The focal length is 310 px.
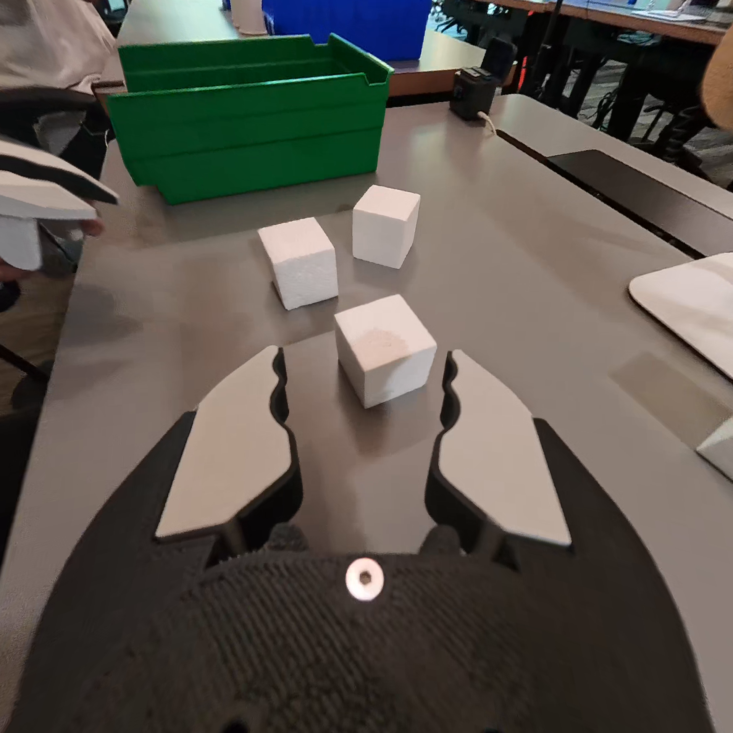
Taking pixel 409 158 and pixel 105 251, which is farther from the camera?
pixel 409 158

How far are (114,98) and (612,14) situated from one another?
6.569 feet

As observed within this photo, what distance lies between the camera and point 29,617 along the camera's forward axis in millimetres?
145

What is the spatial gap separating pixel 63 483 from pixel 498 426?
0.239 m

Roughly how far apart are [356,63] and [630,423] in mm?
509

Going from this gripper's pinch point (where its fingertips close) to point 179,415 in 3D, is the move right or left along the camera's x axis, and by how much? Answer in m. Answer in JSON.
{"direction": "left", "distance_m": 0.125}

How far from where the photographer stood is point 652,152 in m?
1.382

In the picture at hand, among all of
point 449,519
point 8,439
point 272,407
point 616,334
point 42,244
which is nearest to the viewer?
point 449,519

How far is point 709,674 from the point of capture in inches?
5.39

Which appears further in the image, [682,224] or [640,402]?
[682,224]

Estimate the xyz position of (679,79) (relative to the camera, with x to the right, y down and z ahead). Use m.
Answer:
(1.244, -1.138, 1.221)

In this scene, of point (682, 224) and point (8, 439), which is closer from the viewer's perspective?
point (8, 439)

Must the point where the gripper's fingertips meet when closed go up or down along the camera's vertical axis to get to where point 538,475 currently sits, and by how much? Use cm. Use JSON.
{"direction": "down", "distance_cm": 3.3}

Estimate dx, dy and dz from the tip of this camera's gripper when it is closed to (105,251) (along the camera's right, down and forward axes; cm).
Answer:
(-26.0, -10.8, 16.1)

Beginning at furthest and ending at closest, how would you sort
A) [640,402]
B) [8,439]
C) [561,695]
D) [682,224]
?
1. [682,224]
2. [8,439]
3. [640,402]
4. [561,695]

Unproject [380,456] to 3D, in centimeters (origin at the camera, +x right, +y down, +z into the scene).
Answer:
(0.8, 5.6, 19.2)

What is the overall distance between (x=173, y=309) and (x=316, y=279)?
127mm

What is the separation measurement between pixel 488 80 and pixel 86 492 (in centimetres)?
72.3

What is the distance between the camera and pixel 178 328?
251mm

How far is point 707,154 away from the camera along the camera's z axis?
7.077 feet

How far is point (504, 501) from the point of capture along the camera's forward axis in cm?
6.7

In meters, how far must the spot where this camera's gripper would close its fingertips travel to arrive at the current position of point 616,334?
0.234

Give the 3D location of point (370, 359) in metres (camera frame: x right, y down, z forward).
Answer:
(0.003, -0.004, 0.177)

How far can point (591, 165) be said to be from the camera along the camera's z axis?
0.439 m

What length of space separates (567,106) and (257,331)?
259.2 cm

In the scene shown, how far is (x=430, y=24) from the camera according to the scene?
3374 mm

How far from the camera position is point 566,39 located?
1503 millimetres
